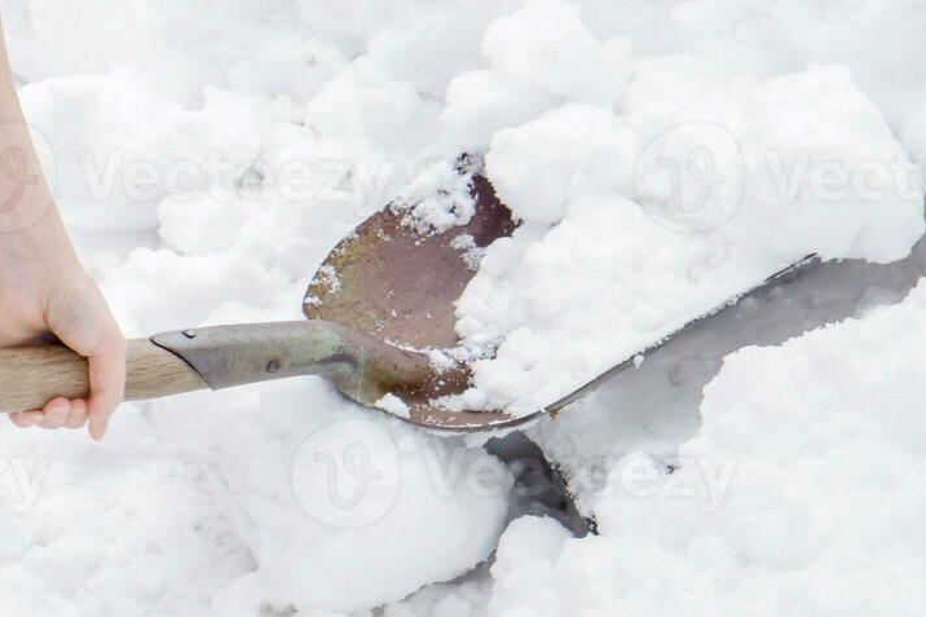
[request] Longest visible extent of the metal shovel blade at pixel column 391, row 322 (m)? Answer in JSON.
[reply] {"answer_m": 0.57}
